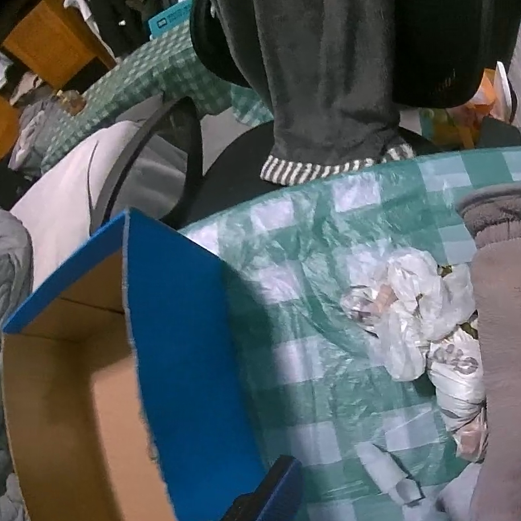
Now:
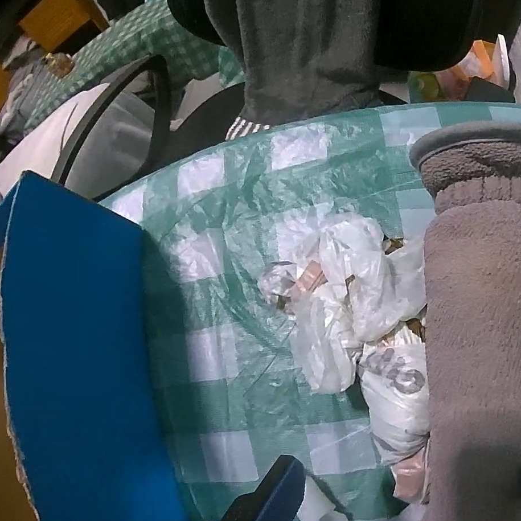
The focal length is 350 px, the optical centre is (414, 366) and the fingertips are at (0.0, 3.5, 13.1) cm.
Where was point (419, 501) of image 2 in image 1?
[476, 459]
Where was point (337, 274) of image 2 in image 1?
[407, 294]
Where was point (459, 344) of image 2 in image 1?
[500, 339]
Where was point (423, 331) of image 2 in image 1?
[474, 331]
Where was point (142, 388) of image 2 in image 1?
[233, 393]
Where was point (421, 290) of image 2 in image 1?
[469, 302]
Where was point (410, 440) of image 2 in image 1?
[470, 408]
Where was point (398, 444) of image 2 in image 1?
[461, 412]
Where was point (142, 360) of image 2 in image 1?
[232, 369]
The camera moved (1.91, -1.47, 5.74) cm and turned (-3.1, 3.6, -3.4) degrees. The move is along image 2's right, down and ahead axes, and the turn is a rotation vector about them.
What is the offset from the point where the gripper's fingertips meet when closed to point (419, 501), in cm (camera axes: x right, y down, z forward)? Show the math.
Match in image 1: (476, 459)
Lens distortion: small
Corrected for the turn = (476, 459) rotated by (3.1, -3.6, 3.4) degrees = (448, 441)
Disparity in y = 441 - 501 = -60 px
Pixels from centre = 441 - 366 = 75 px
Depth = (focal length * move down - pixels from centre * move ahead) / disparity = (350 * (-1.47) - 75 * 5.74) / (-60) = (-514.5 - 430.5) / (-60) = -945 / (-60) = 15.8 cm
Right of the camera ~ 0.2 cm
Down from the camera ~ 6.4 cm
Offset = (right, down, depth) - fingertips = (0.2, 6.4, 15.8) - (0.0, 3.5, 13.1) = (0.2, 2.9, 2.7) cm
Is that point where the fingertips would close? no
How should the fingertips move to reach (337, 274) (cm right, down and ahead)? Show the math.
Match in image 1: (407, 294)
Lens distortion: small
Corrected for the turn = (407, 294) rotated by (3.1, -3.6, 3.4) degrees = (390, 273)
Disparity in x = 390 - 337 = 53 px
Pixels from centre = 390 - 414 = -24 px
Depth = (focal length * move right - pixels from centre * move ahead) / disparity = (350 * 1.91 - (-24) * 5.74) / 53 = (668.5 - (-137.76)) / 53 = 806.26 / 53 = 15.2 cm
Right of the camera ~ -3.5 cm
Down from the camera ~ -4.1 cm
Offset = (right, down, depth) - fingertips = (-3.5, -4.1, 15.2) - (0.0, 3.5, 13.1) = (-3.5, -7.6, 2.1) cm
Is that point where the fingertips would close? no
